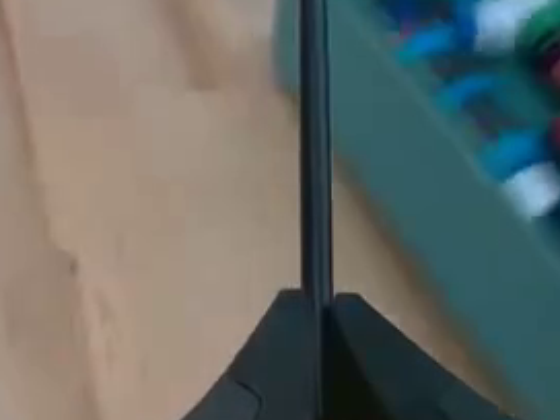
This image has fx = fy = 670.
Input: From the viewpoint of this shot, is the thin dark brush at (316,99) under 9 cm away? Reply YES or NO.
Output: NO
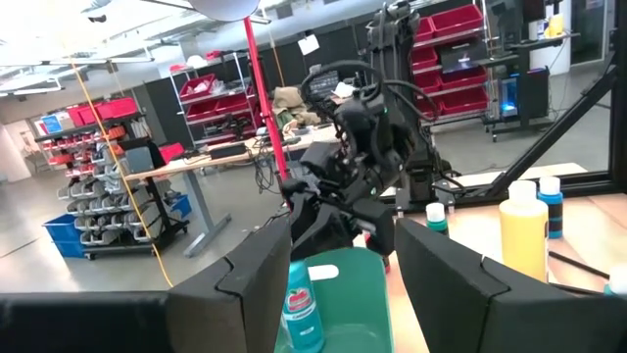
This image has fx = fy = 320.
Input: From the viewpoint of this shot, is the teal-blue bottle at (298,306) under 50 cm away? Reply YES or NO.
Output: YES
